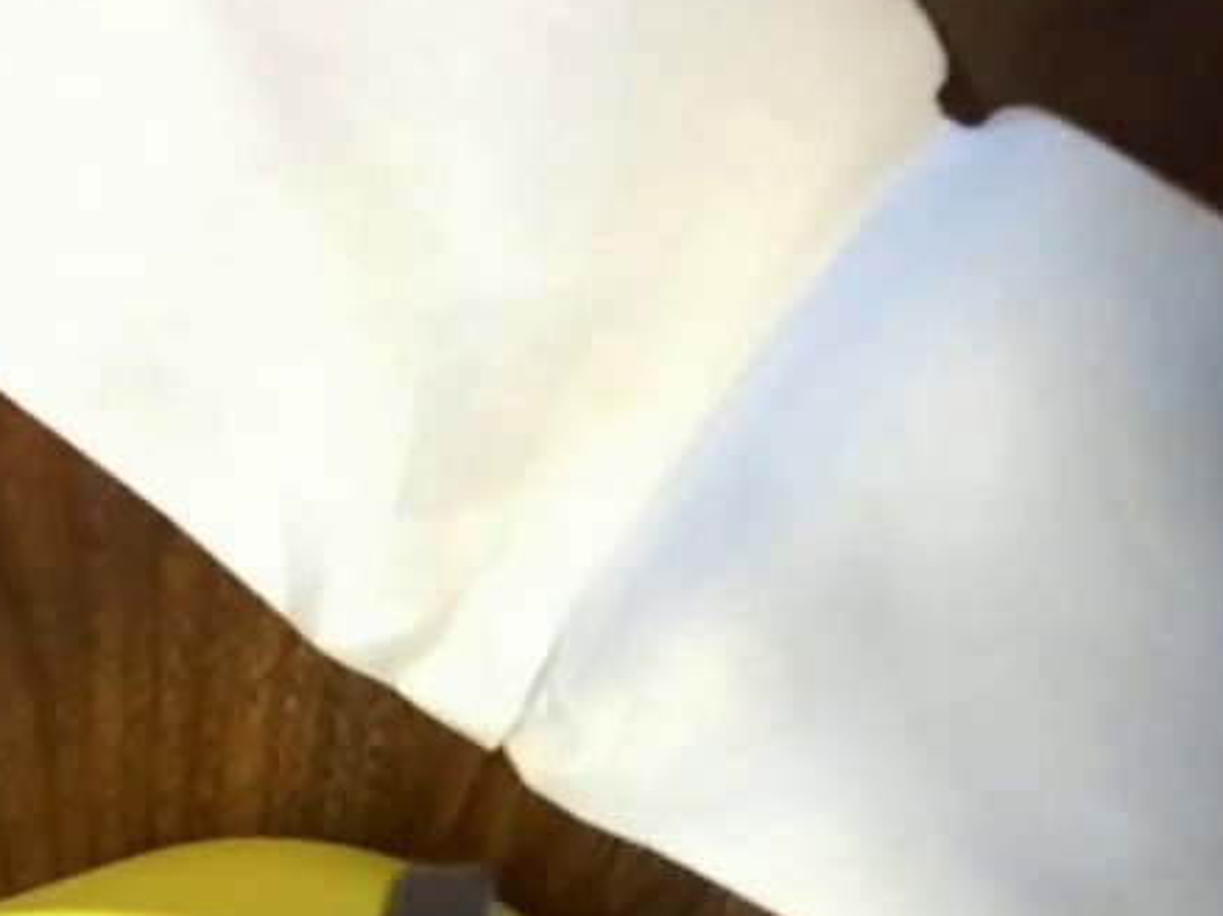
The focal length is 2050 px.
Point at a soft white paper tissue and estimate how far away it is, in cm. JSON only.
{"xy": [853, 481], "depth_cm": 27.6}
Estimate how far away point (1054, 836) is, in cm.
30.0
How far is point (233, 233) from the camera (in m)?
0.27
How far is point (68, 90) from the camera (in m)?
0.26
